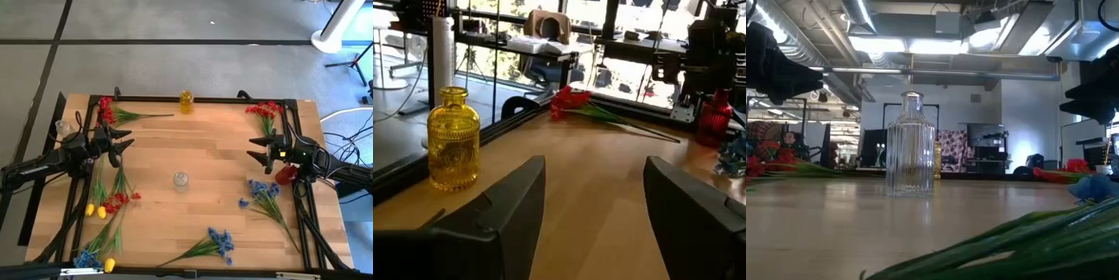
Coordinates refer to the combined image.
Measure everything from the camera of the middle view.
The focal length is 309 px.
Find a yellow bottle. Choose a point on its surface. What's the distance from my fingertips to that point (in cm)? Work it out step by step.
Where the fingertips would meet: pixel (598, 168), depth ≈ 11.0 cm
Yellow bottle: pixel (453, 140), depth ≈ 36.8 cm
Ahead = object depth - fingertip depth = 36.8 - 11.0 = 25.8 cm
Right of the fingertips ≈ -15.0 cm
Down from the fingertips ≈ 1.2 cm
Total distance = √(ahead² + right² + down²) = √(25.8² + (-15.0)² + 1.2²) = 29.9 cm
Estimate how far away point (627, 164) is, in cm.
53.5
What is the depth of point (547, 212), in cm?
38.2
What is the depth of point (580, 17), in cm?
371.9
